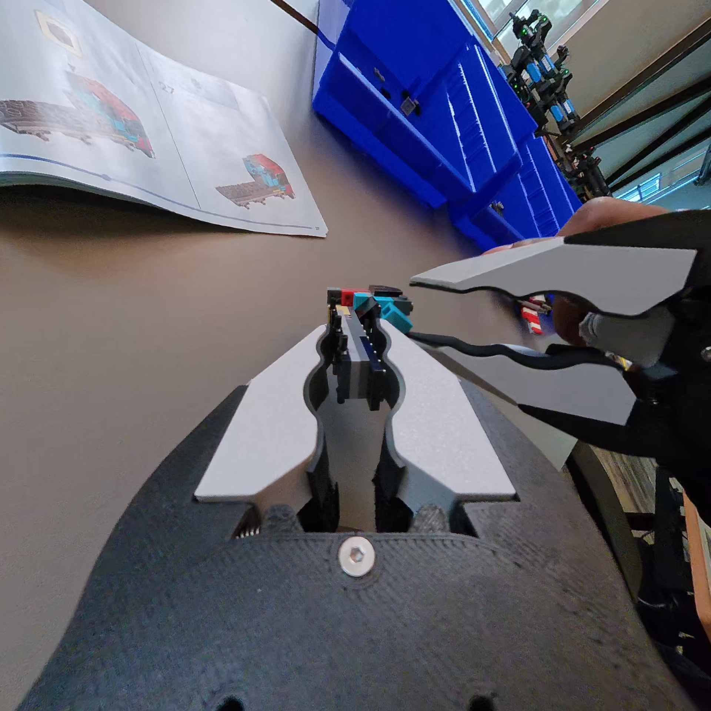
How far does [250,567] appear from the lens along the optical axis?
0.049 meters

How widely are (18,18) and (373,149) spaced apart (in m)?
0.254

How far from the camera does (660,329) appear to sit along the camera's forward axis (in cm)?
12.6

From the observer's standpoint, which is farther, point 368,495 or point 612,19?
point 612,19

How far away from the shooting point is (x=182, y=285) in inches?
6.00

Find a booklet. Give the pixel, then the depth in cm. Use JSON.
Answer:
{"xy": [161, 127], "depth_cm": 16.9}

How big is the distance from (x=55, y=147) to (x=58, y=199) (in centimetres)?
2.3

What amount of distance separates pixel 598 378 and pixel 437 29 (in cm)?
55.7

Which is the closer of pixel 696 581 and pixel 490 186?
pixel 490 186

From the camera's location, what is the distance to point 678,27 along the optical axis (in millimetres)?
3318

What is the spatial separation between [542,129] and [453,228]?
244.0 centimetres

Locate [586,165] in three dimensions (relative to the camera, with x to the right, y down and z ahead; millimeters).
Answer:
(2421, -1997, 3133)

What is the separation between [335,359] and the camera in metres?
0.121

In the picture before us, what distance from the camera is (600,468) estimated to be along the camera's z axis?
1.566ft

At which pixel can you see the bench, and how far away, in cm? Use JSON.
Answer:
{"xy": [154, 307], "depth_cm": 14.1}

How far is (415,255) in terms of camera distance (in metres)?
0.319

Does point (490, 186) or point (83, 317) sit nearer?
point (83, 317)

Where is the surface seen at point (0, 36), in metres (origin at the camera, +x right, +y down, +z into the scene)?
(-0.143, -0.129, 0.120)

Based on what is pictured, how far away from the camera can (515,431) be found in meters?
0.078
